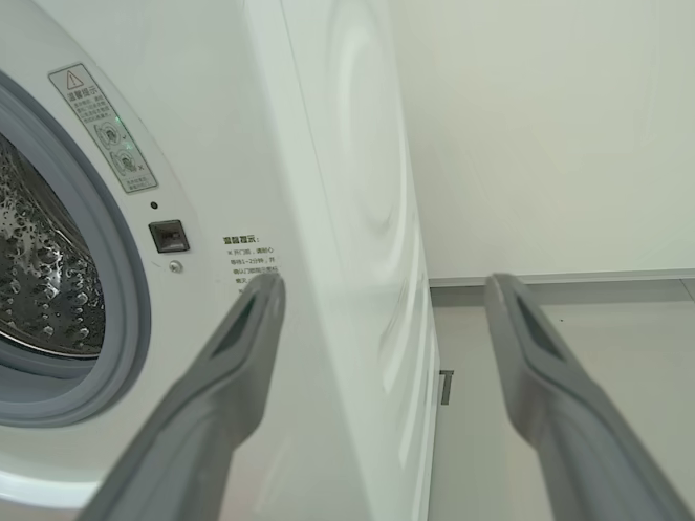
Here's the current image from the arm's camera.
Prompt: Estimate the camera's range to the spot at (41, 286). (Unit: inches) Just the number.
Response: 21

Prompt: Estimate the camera's range to the spot at (57, 342). (Unit: inches) Just the number.
Response: 21

Prompt: Pick the farther one: the spot at (60, 80) or the spot at (468, 238).
Response: spot at (468, 238)

Prompt: what is distance of the spot at (92, 195) to the camera
(Unit: inches) Just the number.
Response: 13

Prompt: Guess how far the spot at (638, 148) is from the lens. (Unit: inches) Just the number.
Response: 30

Prompt: If I'm looking through this camera, how far away is the spot at (689, 483) in inches? Just the number.
Response: 23

